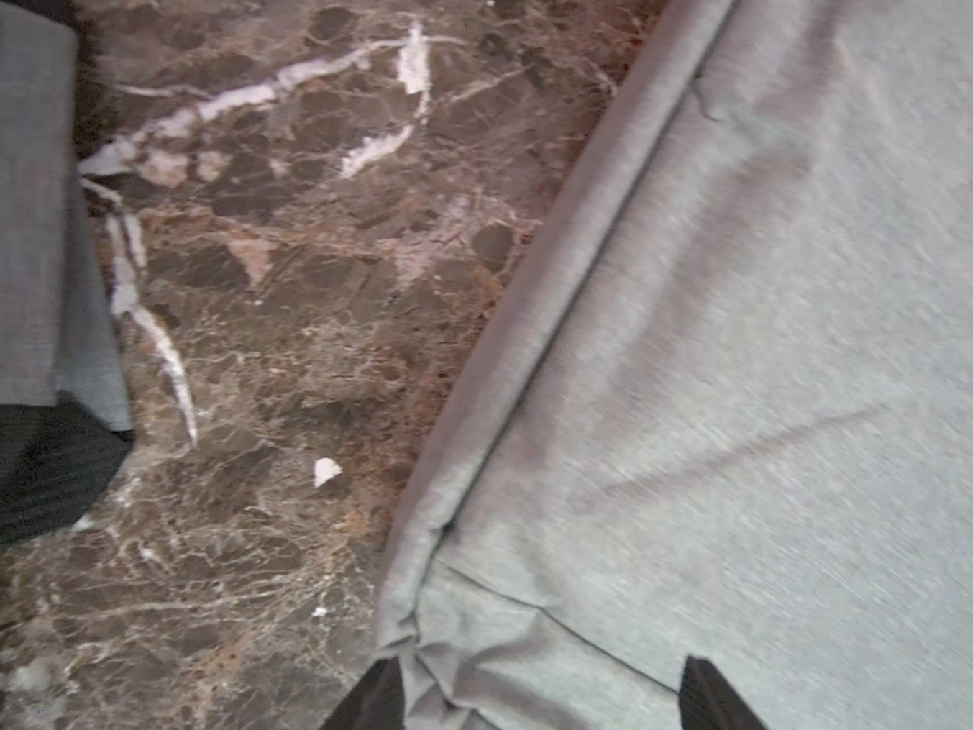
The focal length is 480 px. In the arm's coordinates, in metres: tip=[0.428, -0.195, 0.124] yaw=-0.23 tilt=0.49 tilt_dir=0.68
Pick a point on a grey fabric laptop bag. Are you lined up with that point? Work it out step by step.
Grey fabric laptop bag: at (837, 441)
Where the gripper would land: (490, 576)
Gap right in the picture ≈ 0.113 m
Gap up in the picture ≈ 0.034 m
Picture right, in the arm's axes = (cos(yaw), sin(yaw)) = (cos(-0.23), sin(-0.23)) = (0.974, -0.228)
Picture up, in the arm's axes = (-sin(yaw), cos(yaw)) = (0.228, 0.974)
Move = gap right * picture right + gap up * picture up = 0.113 * (0.974, -0.228) + 0.034 * (0.228, 0.974) = (0.118, 0.007) m
Target = tip + move = (0.428, -0.195) + (0.118, 0.007) = (0.546, -0.188) m
Length of the move = sqrt(0.118^2 + 0.007^2) = 0.118 m
Lined up (within 0.02 m)? 0.118 >= 0.02, so no
